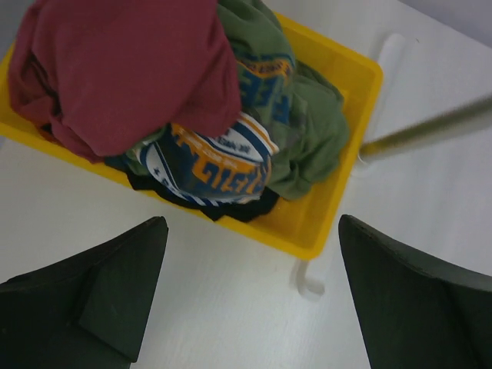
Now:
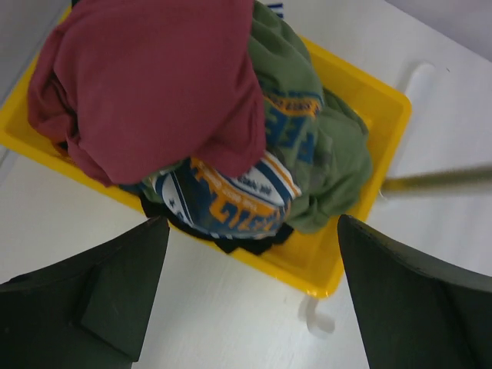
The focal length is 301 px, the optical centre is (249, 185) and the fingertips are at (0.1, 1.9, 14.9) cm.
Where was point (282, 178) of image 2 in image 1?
[259, 136]
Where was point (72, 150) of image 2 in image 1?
[56, 128]
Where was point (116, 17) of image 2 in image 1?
out of view
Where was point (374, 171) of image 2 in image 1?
[351, 135]
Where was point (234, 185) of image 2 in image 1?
[214, 146]
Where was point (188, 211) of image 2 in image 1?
[173, 176]
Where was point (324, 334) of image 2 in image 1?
[314, 296]
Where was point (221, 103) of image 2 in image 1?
[194, 64]
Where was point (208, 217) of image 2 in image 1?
[192, 179]
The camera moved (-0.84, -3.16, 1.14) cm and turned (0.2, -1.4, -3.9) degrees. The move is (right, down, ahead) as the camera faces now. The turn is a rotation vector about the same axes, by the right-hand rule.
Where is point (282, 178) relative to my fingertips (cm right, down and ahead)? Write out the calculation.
Match in image 1: (259, 136)
Lens distortion: small
With the camera's turn undone = (259, 136) rotated by (-0.2, 1.4, 3.9) degrees = (270, 138)
Parallax in y = 138 - 178 = -40 px
Pixels from centre = 138 - 185 = -47 px
Depth = (focal length * move down - pixels from centre * move ahead) / parallax = (301 * (-3.16) - (-47) * 1.14) / (-40) = (-951.16 - (-53.58)) / (-40) = -897.58 / (-40) = 22.4 cm
Right of the camera = (x - centre x) * depth / focal length = (282 - 249) * 22.4 / 301 = 2.5 cm
Down from the camera = (y - centre y) * depth / focal length = (178 - 185) * 22.4 / 301 = -0.5 cm
Offset = (right, down, depth) - fingertips = (2.5, -0.5, 22.4) - (0.1, 1.9, 14.9) = (2.4, -2.4, 7.5) cm
Between the fingers? no
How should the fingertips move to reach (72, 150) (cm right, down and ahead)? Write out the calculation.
Match in image 1: (56, 128)
Lens distortion: small
With the camera's turn undone = (56, 128) rotated by (-0.2, 1.4, 3.9) degrees = (71, 117)
Parallax in y = 117 - 150 = -33 px
Pixels from centre = 117 - 185 = -68 px
Depth = (focal length * move down - pixels from centre * move ahead) / parallax = (301 * (-3.16) - (-68) * 1.14) / (-33) = (-951.16 - (-77.52)) / (-33) = -873.64 / (-33) = 26.5 cm
Right of the camera ~ -15.8 cm
Down from the camera ~ -3.1 cm
Offset = (right, down, depth) - fingertips = (-15.8, -3.1, 26.5) - (0.1, 1.9, 14.9) = (-15.9, -5.0, 11.6) cm
Between the fingers? no
